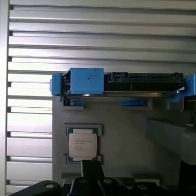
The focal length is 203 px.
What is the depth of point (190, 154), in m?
0.175
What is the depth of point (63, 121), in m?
0.312
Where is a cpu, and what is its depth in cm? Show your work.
Pixel: (82, 145)
Edge pixels: (68, 145), (97, 145)
Size in pixels = 97 − 68 = 29 px
True size ≈ 4.3 cm
Distance from the camera = focal length × true size ÷ size in pixels = 203 × 4.3 ÷ 29 = 30.1 cm
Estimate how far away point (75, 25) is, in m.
0.311
